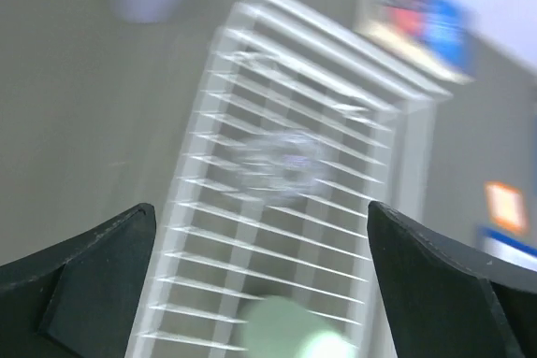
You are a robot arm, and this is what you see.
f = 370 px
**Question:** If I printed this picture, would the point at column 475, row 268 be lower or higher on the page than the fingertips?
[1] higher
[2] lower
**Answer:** 2

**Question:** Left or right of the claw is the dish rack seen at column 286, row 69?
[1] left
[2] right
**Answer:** 2

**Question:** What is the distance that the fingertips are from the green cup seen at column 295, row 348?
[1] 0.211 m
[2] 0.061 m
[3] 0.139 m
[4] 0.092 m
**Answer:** 1

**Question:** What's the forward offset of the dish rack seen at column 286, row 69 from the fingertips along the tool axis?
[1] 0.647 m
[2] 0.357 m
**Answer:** 2

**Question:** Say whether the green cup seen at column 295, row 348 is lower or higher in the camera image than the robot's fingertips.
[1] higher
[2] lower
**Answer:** 2

